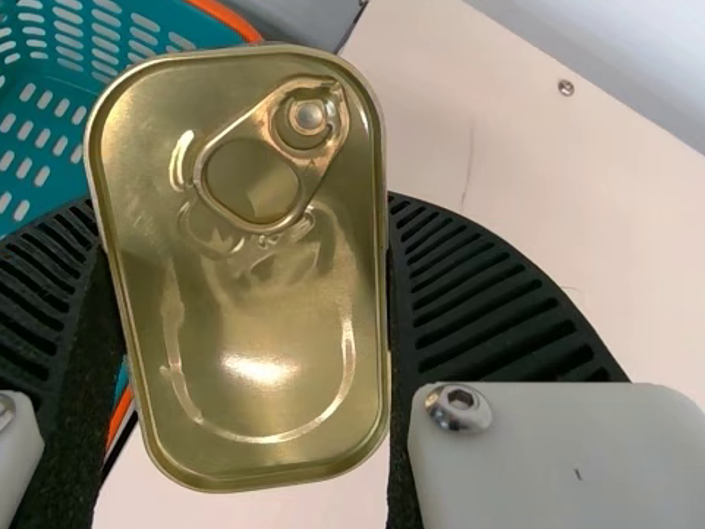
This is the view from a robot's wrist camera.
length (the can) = 8.8 centimeters
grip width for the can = 5.2 centimeters
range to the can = 10.7 centimeters
